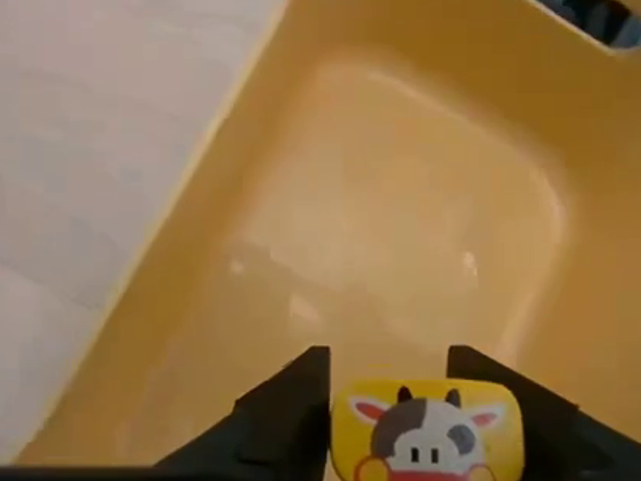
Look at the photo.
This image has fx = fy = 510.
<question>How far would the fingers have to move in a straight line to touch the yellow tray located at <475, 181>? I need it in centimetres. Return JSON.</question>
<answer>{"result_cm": 9.9}</answer>
